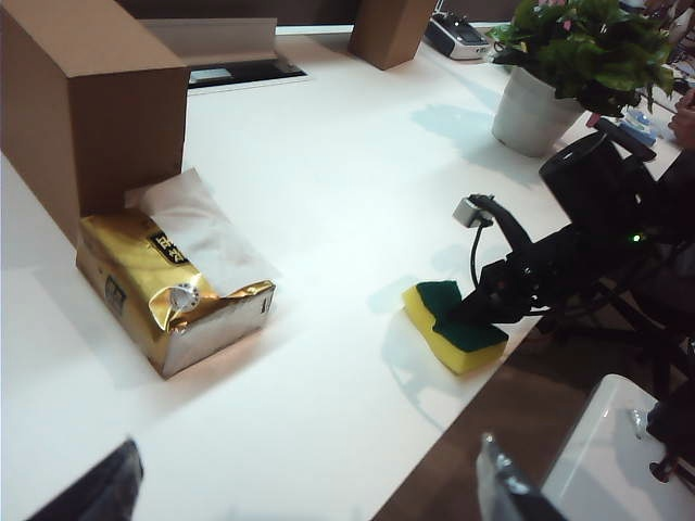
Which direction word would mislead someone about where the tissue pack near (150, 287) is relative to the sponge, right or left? right
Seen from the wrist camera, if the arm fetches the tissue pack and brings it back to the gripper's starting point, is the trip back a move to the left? no
